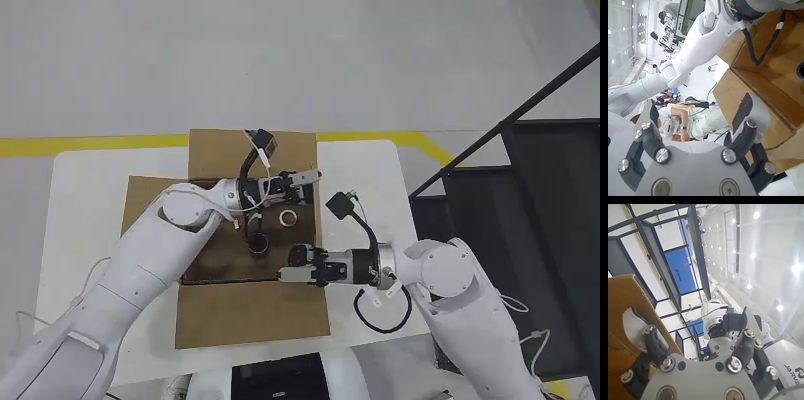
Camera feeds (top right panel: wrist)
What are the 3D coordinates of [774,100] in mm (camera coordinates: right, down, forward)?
(172, 5, 225)

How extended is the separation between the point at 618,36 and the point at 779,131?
6722 mm

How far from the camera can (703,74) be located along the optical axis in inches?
91.13

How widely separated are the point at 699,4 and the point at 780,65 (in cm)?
180.7

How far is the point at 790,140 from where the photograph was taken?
15.9cm

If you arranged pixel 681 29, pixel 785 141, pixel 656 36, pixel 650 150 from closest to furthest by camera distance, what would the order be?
pixel 650 150, pixel 785 141, pixel 681 29, pixel 656 36

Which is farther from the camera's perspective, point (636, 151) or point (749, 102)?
point (749, 102)

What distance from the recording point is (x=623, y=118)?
25.9cm

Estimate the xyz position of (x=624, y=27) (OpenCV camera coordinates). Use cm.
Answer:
(-442.6, -388.5, 397.5)

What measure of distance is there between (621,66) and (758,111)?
685.2 cm

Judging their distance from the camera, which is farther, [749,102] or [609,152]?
[609,152]

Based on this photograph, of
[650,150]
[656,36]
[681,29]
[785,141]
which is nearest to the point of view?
[650,150]

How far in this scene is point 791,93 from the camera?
0.924ft

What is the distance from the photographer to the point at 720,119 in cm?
77.2

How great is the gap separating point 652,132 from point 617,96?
0.395 meters

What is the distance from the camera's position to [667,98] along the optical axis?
3899mm

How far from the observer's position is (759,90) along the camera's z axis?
242 millimetres

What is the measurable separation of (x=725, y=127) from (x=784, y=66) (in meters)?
0.717

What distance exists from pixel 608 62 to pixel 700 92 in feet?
16.553

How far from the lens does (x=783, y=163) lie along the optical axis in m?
0.165

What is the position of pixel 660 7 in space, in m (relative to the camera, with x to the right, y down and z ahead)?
(-2.586, -5.181, 4.306)

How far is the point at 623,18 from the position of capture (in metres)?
3.739

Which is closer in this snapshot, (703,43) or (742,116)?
(742,116)
